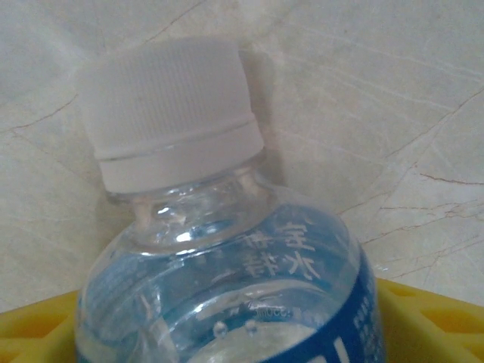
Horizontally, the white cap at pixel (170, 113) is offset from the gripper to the left.
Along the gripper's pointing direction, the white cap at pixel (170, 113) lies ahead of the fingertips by 0.6 centimeters.
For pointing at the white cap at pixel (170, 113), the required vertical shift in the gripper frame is up.
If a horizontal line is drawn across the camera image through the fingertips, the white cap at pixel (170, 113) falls above it.
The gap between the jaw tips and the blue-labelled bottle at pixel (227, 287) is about 2.8 centimeters.
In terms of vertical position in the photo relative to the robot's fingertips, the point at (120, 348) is further down.
